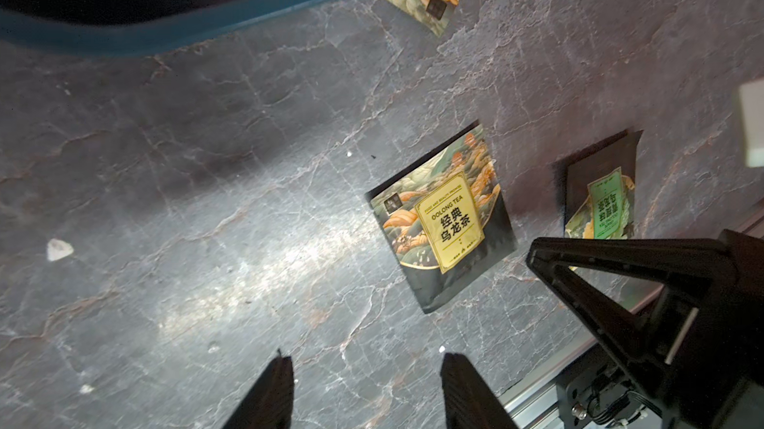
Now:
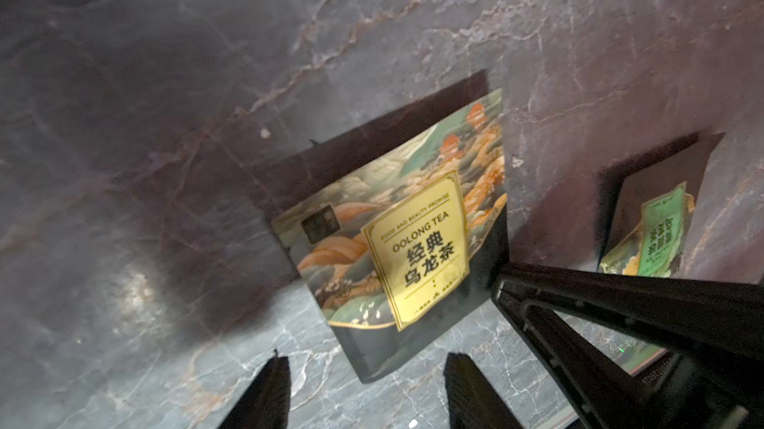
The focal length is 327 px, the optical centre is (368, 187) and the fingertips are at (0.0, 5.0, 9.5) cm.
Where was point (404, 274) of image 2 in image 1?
[441, 233]
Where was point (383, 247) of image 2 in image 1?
[427, 217]
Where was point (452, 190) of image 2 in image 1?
[462, 182]
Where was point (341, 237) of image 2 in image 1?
[403, 210]
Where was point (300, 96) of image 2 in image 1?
[366, 133]
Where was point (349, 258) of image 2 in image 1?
[408, 222]
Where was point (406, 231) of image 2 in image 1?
[438, 207]
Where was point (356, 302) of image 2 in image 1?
[415, 250]
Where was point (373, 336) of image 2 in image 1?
[426, 275]
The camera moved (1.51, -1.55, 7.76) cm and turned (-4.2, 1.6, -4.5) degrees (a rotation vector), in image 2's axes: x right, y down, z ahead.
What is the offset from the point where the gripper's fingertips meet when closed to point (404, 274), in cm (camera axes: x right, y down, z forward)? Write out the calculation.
Match in image 1: (441, 233)
Lens distortion: small
With the camera's turn undone = (441, 233) rotated by (4.2, -1.6, 4.5) degrees = (428, 214)
Parallax in y = 214 - 274 = -60 px
Pixels from centre = 214 - 187 = 27 px
Depth = (focal length * move down - pixels from centre * move ahead) / parallax = (327 * (-1.55) - 27 * 7.76) / (-60) = (-506.85 - 209.52) / (-60) = -716.37 / (-60) = 11.9 cm
Right of the camera ≈ 1.3 cm
Down from the camera ≈ 3.0 cm
From the fingertips = (right, down, depth) - fingertips = (1.3, 3.0, 11.9) - (0.0, 5.0, 9.5) = (1.3, -2.0, 2.4) cm
If I closed now, would that point be between the fingertips? no
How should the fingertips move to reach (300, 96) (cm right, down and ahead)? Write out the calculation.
Match in image 1: (366, 133)
Lens distortion: small
With the camera's turn undone = (366, 133) rotated by (4.2, -1.6, 4.5) degrees = (362, 108)
Parallax in x = 362 - 300 = 62 px
Pixels from centre = 362 - 368 = -6 px
Depth = (focal length * move right - pixels from centre * move ahead) / parallax = (327 * 1.51 - (-6) * 7.76) / 62 = (493.77 - (-46.56)) / 62 = 540.33 / 62 = 8.7 cm
Right of the camera = (x - centre x) * depth / focal length = (300 - 368) * 8.7 / 327 = -1.8 cm
Down from the camera = (y - centre y) * depth / focal length = (96 - 187) * 8.7 / 327 = -2.4 cm
From the fingertips = (right, down, depth) - fingertips = (-1.8, -2.4, 8.7) - (0.0, 5.0, 9.5) = (-1.8, -7.4, -0.8) cm
If I closed now, would that point be between the fingertips? no
